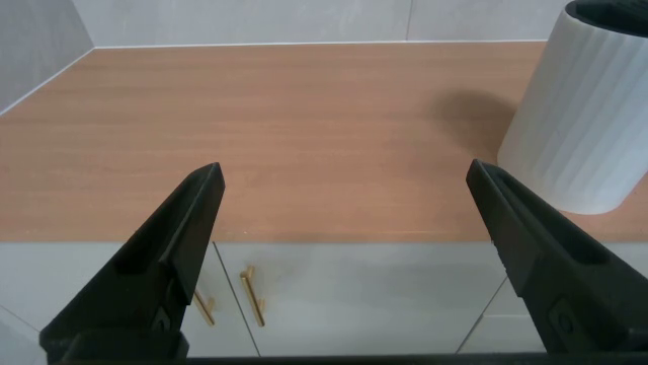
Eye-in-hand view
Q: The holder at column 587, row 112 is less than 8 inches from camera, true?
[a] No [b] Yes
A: [a]
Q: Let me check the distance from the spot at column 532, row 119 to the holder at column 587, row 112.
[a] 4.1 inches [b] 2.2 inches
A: [b]
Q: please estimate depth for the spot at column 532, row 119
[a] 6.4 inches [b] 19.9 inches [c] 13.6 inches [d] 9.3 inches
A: [c]
